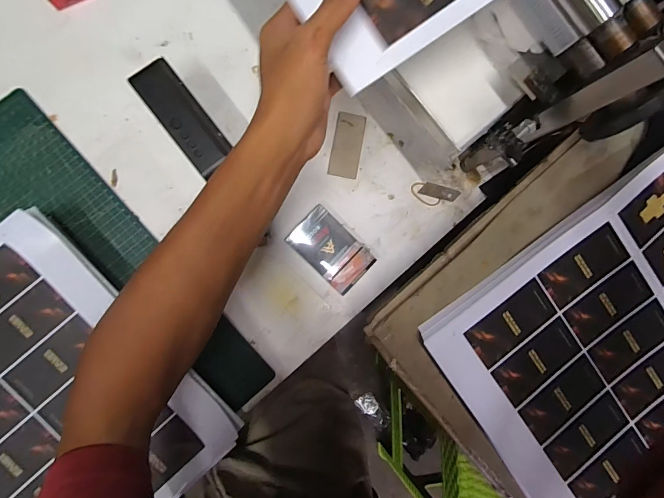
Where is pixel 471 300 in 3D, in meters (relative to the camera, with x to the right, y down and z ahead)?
(0.139, 0.052, 0.362)

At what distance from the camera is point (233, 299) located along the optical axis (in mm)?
435

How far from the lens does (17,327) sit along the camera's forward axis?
36.6cm

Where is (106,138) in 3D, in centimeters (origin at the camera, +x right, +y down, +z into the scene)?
(-26.7, -13.1, 42.8)

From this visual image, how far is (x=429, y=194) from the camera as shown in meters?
0.464

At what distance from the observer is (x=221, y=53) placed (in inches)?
17.30

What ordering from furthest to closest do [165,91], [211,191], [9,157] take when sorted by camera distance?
[9,157]
[165,91]
[211,191]

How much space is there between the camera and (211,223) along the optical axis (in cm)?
25.7

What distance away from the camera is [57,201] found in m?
0.421

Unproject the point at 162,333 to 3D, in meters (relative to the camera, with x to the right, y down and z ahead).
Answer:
(-0.121, 0.060, 0.258)

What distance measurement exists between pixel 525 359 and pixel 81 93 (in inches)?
22.48

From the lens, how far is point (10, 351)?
0.365 metres

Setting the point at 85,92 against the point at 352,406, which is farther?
the point at 352,406

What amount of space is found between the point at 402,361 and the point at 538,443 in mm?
160

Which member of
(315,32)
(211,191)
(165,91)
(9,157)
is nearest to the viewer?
(315,32)

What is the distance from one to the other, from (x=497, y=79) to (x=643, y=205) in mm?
208

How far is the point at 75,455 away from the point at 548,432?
414mm

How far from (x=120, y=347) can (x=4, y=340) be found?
21.7cm

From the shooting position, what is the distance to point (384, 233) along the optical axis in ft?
1.514

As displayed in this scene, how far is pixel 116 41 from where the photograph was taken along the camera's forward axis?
423 millimetres

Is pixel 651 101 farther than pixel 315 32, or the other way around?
pixel 651 101

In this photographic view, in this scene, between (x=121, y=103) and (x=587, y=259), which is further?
(x=121, y=103)

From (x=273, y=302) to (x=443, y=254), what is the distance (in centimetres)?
20.5
